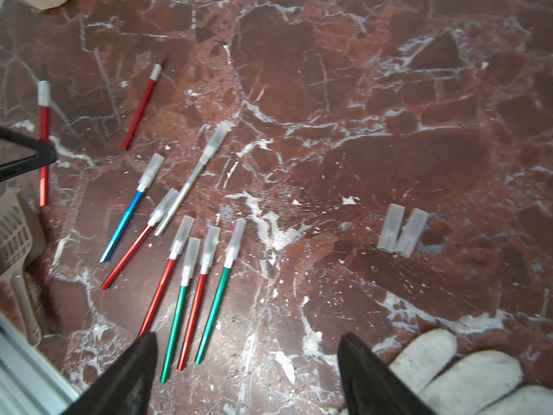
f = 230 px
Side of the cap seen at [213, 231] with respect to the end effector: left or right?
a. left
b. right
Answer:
a.
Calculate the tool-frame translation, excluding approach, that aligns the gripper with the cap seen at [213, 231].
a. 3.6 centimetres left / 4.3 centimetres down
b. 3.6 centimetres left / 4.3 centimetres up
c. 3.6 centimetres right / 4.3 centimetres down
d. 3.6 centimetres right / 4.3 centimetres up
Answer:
a.
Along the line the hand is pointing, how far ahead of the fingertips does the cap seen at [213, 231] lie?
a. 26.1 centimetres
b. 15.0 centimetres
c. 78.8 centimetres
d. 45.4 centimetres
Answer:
b.
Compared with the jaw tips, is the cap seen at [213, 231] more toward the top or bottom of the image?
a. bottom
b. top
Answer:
b.
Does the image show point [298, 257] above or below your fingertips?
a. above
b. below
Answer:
a.
